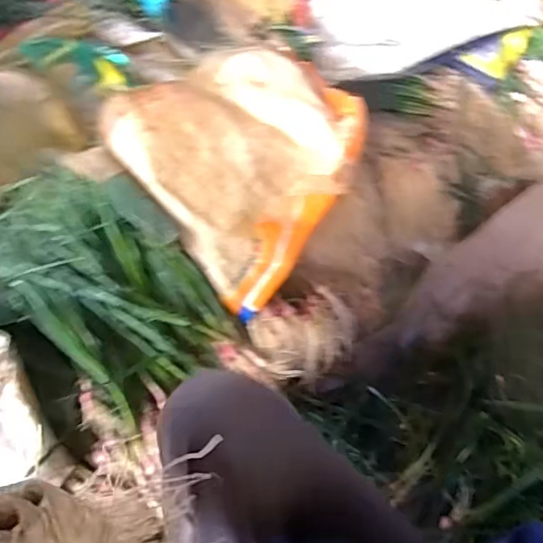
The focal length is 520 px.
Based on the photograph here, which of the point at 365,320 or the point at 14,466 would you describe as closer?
the point at 14,466

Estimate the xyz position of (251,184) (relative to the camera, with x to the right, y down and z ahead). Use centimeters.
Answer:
(-2.6, -13.3, 82.4)

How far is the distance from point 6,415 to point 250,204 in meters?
0.43

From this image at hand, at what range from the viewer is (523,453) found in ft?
2.32

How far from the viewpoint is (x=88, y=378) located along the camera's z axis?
76.3 centimetres

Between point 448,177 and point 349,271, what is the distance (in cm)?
29.2

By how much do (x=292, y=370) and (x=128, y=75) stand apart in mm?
1142

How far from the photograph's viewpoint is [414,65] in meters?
0.96

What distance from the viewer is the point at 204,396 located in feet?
1.30

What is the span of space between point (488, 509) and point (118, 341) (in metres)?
0.58

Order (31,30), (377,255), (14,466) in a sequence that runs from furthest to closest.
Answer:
(31,30)
(377,255)
(14,466)

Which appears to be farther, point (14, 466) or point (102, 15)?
point (102, 15)

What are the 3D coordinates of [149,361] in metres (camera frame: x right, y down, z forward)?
(-0.171, 0.131, 0.774)

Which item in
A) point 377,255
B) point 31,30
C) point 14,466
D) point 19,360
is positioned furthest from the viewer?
point 31,30

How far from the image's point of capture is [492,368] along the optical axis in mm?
845

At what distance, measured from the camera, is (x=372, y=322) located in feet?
2.74

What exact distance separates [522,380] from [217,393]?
63.4cm

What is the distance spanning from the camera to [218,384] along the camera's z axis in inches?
15.89

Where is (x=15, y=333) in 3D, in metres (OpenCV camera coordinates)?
(-0.349, 0.089, 0.777)

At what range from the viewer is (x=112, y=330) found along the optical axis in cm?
79.3

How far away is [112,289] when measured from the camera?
0.81 meters

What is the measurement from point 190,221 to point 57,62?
39.08 inches

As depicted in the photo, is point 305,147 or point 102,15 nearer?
point 305,147
